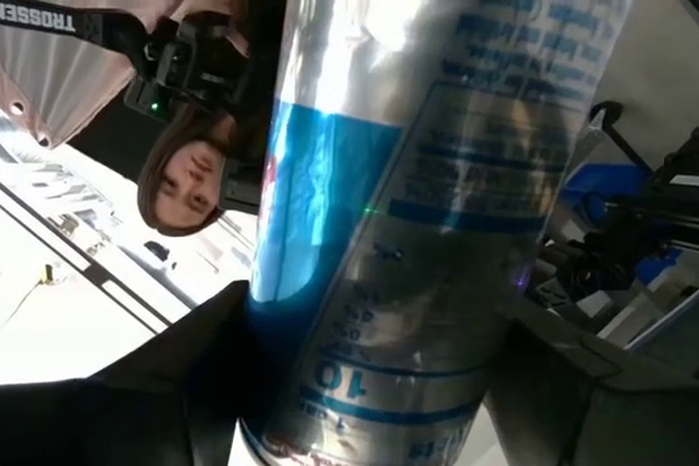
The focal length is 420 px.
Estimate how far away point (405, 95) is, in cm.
6.3
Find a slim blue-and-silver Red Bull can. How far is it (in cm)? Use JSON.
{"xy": [435, 89], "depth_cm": 6.2}
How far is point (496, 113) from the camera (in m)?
0.06
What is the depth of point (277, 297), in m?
0.08
